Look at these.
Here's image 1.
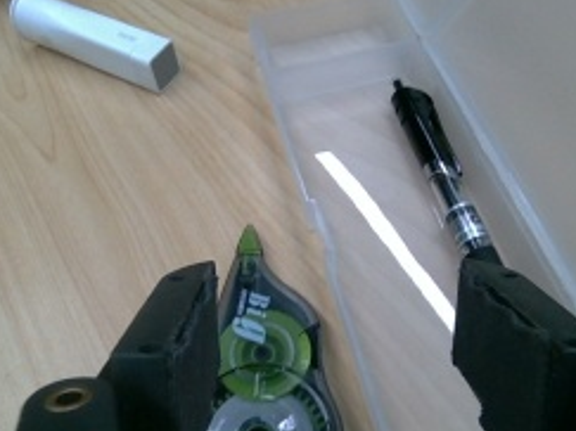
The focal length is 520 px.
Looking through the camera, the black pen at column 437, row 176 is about 20.3 centimeters away.
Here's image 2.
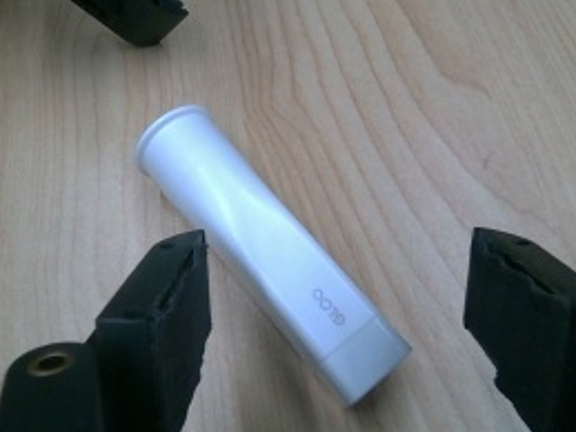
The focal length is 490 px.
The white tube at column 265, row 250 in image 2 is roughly 1.9 centimeters across.
